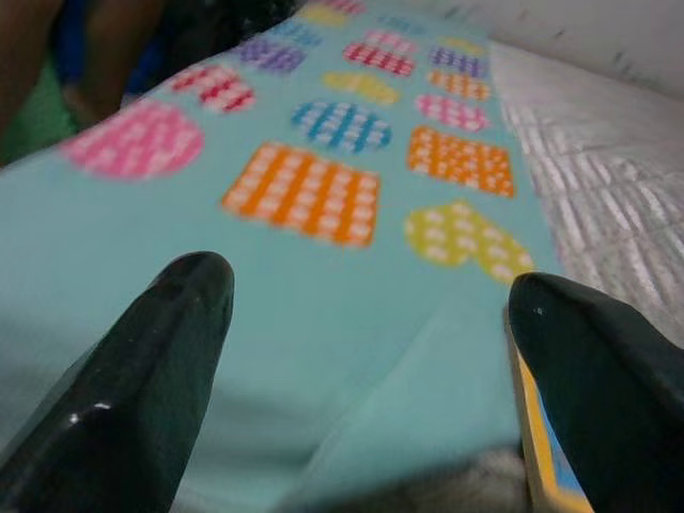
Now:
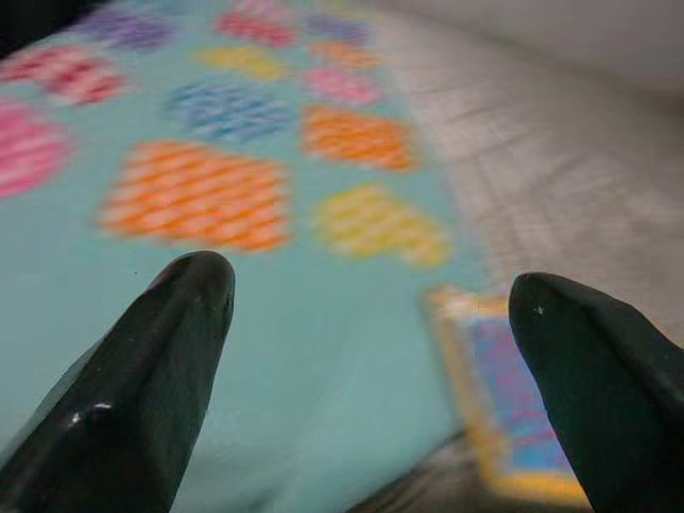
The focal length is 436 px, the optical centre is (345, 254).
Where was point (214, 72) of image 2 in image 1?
[338, 93]
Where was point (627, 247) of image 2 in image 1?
out of view
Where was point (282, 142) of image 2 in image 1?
[389, 157]
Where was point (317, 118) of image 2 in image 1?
[426, 139]
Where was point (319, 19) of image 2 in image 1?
[443, 53]
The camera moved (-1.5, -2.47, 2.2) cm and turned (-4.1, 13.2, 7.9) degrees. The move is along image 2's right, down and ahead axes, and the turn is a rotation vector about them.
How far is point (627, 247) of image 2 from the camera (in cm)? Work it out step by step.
Same point in image 1: out of view, so can't triangulate
Estimated depth ≈ 49.7 cm
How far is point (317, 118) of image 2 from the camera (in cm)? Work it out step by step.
Same point in image 1: (426, 139)
Lens distortion: small
Corrected for the turn = (426, 139) rotated by (4.1, -13.2, -7.9) degrees = (307, 103)
Parallax in y = 103 - 118 = -15 px
Pixels from centre = 103 - 254 = -151 px
Depth = (focal length · move down - pixels from centre · move ahead) / parallax = (436 · (-2.47) - (-151) · 2.2) / (-15) = (-1076.92 - (-332.2)) / (-15) = -744.72 / (-15) = 49.6 cm
